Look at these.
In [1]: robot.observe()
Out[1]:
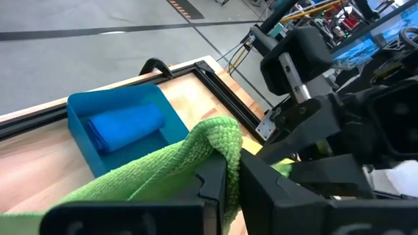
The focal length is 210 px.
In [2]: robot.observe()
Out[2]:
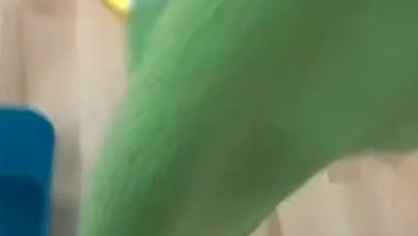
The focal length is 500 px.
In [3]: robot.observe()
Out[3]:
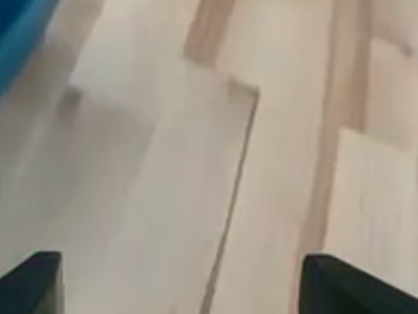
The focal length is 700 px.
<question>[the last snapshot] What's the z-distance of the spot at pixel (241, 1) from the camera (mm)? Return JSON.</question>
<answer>{"value_mm": 380}</answer>
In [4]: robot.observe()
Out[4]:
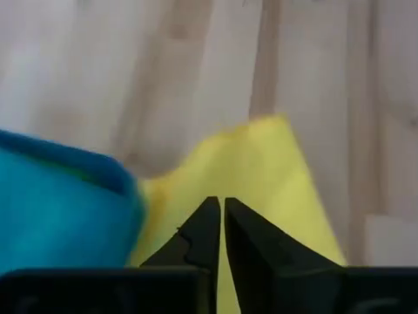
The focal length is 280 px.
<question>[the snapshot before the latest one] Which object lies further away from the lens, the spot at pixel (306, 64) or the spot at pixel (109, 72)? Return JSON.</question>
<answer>{"value": "spot at pixel (306, 64)"}</answer>
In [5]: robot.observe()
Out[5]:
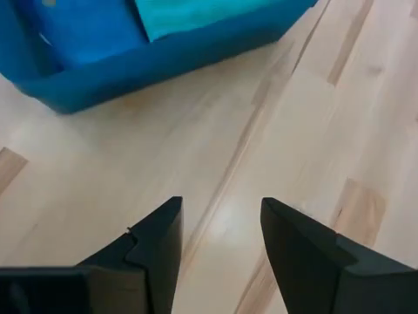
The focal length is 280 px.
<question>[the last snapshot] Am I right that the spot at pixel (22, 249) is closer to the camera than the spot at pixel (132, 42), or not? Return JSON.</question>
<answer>{"value": true}</answer>
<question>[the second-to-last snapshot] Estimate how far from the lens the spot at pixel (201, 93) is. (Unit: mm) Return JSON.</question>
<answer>{"value_mm": 212}</answer>
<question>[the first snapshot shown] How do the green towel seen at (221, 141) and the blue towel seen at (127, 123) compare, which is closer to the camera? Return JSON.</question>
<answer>{"value": "green towel"}</answer>
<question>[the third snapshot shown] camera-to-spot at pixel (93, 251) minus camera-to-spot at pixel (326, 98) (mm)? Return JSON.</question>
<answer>{"value_mm": -95}</answer>
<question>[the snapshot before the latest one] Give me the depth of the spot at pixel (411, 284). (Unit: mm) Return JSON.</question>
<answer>{"value_mm": 36}</answer>
